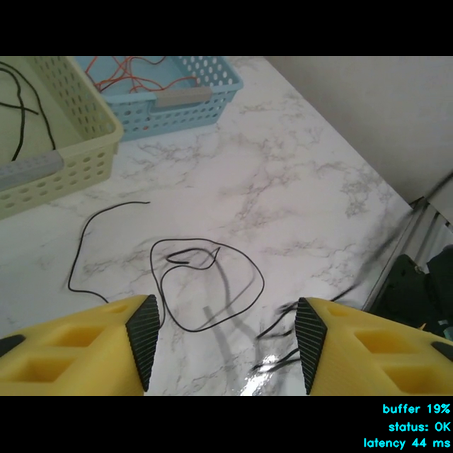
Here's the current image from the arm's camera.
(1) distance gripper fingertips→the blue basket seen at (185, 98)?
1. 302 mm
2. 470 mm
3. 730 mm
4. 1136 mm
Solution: 1
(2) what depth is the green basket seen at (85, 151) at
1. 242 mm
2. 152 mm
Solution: 1
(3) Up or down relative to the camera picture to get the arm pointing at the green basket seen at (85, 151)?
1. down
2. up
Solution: 2
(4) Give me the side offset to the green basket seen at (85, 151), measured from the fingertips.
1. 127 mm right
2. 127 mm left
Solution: 2
